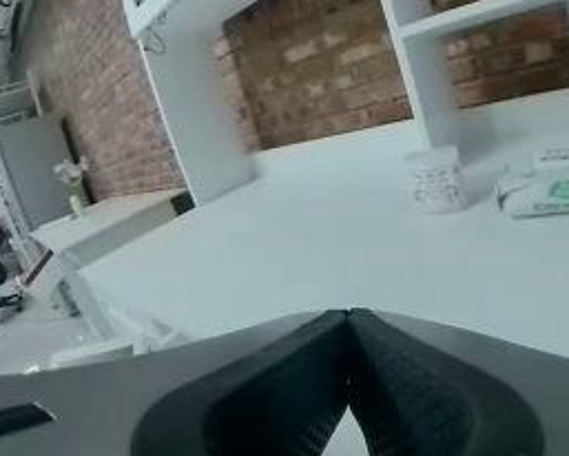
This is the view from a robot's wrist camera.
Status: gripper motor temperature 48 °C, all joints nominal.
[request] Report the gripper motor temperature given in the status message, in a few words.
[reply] It is 48 °C.
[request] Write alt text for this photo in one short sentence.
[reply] A dark gripper points towards a white desk with a tub and a soft packet on it, with brickwork behind.
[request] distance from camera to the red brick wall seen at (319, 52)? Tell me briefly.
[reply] The red brick wall seen at (319, 52) has a depth from the camera of 0.805 metres.
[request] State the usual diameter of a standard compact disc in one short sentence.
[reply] A standard compact disc is 12 centimetres across.
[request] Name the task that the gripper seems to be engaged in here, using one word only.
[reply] Reaching
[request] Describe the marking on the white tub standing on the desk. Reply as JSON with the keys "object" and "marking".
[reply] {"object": "white tub", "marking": "dark printed text or graphics"}
